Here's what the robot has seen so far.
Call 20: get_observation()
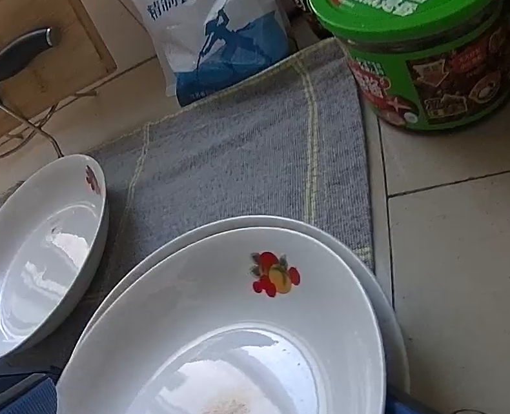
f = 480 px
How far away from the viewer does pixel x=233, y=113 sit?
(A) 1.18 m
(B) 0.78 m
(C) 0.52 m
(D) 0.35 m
D
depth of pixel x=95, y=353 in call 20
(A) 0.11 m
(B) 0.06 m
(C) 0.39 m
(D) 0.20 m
D
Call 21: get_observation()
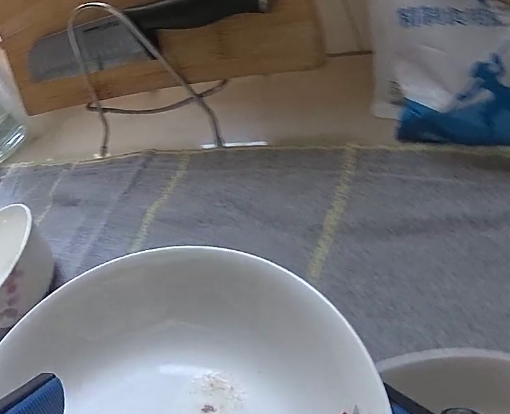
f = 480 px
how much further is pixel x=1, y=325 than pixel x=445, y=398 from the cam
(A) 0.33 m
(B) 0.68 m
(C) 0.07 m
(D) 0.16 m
D
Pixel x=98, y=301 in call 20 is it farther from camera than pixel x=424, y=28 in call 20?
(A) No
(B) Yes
B
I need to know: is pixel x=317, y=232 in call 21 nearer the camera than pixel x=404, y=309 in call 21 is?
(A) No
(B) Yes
A
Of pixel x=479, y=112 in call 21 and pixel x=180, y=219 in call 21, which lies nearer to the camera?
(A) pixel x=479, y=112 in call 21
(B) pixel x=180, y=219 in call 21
A
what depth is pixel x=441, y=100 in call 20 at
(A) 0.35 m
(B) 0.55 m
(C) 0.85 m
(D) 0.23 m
D
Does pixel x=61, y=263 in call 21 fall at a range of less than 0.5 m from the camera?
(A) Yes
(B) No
A
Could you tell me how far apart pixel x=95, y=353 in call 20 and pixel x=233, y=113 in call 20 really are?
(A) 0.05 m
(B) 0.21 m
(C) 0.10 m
B
